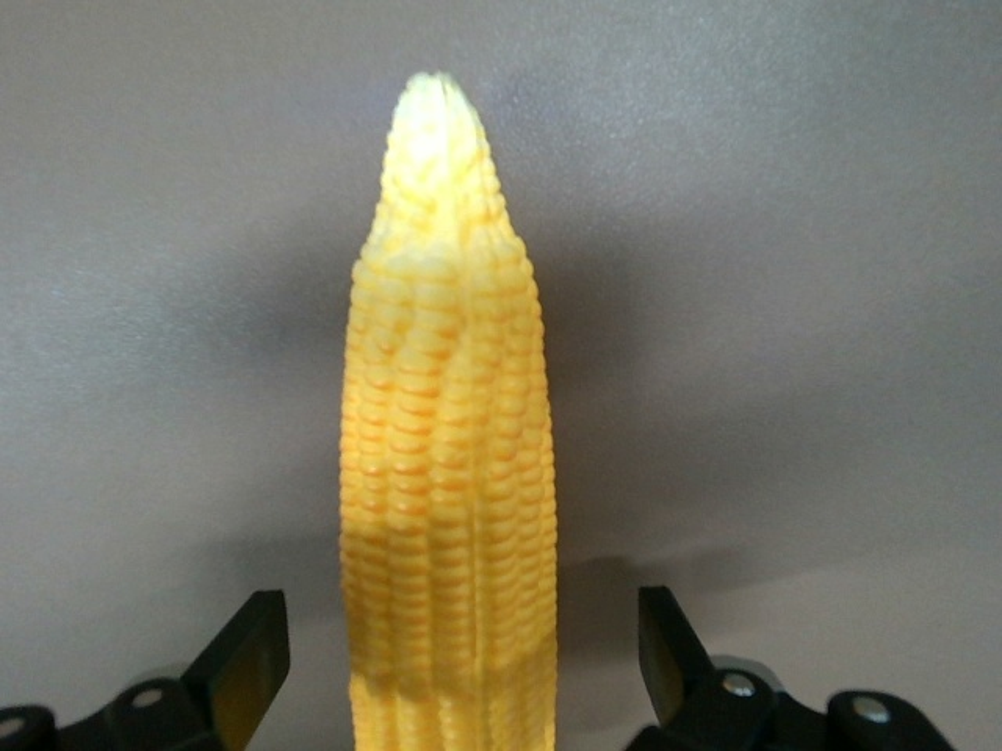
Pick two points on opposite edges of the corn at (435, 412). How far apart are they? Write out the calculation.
True span ≈ 4.5 cm
Edges: (342, 412), (550, 412)
Apparent span = 550 - 342 = 208 px
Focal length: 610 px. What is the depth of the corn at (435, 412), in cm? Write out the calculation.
Distance = focal length × true span / apparent span = 610 × 4.5 / 208 = 13.2 cm
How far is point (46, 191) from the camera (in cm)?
14.3
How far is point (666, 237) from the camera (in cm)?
13.7
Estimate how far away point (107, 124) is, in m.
0.137
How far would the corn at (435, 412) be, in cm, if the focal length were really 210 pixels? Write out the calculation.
Distance = focal length × true span / apparent span = 210 × 4.5 / 208 = 4.5 cm
